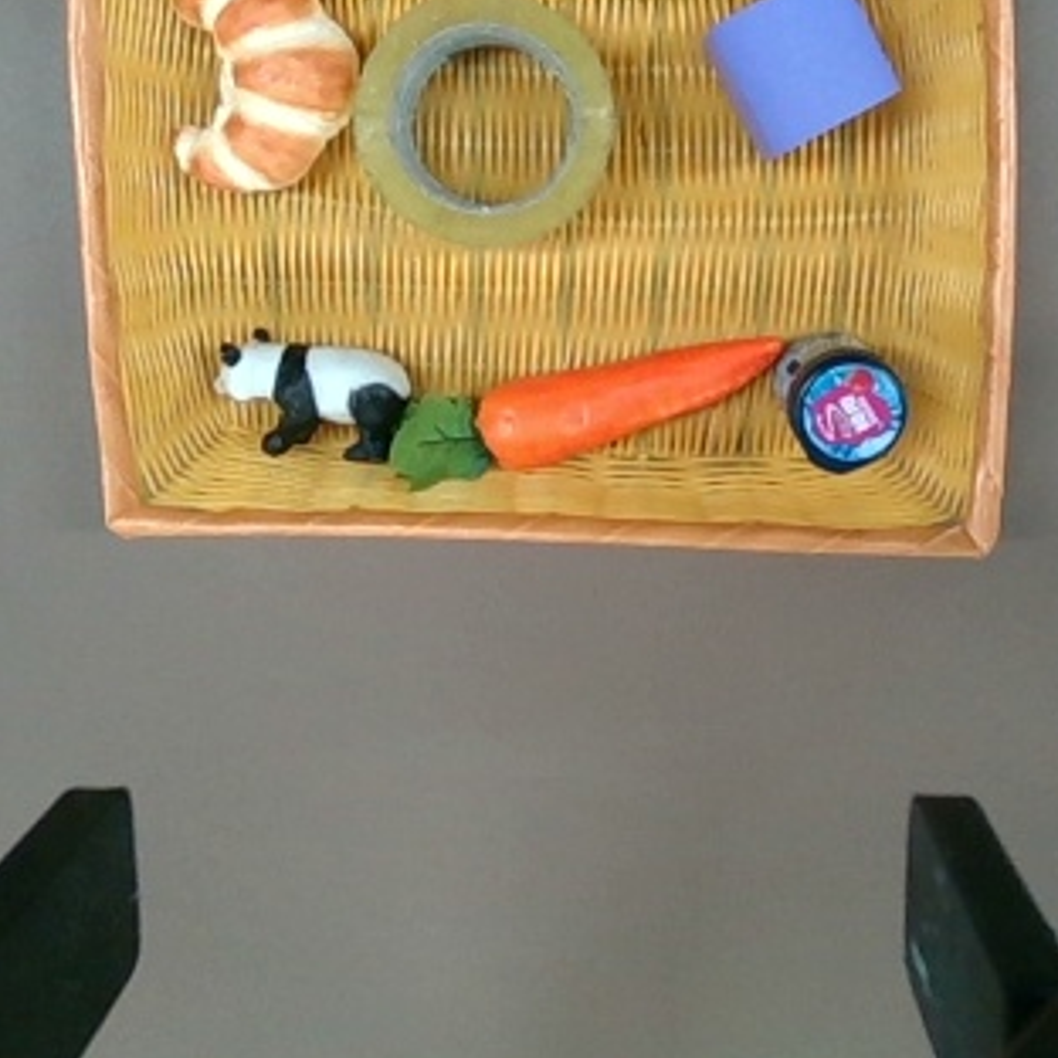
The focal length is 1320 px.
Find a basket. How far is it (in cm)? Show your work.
Location: (876, 235)
Edge pixels: (82, 208), (1011, 218)
Apparent size = sqrt((1011 - 82)^2 + (218 - 208)^2) = 929 px
Physical size ≈ 39.5 cm
Distance from the camera = focal length * physical size / apparent size = 1320 * 39.5 / 929 = 56.1 cm
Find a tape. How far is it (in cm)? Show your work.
Location: (469, 22)
Edge pixels: (354, 118), (612, 118)
Apparent size = 612 - 354 = 258 px
Physical size ≈ 11.0 cm
Distance from the camera = focal length * physical size / apparent size = 1320 * 11.0 / 258 = 56.3 cm
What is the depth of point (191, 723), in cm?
65.3
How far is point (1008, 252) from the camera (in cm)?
55.0
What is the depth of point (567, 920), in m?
0.66
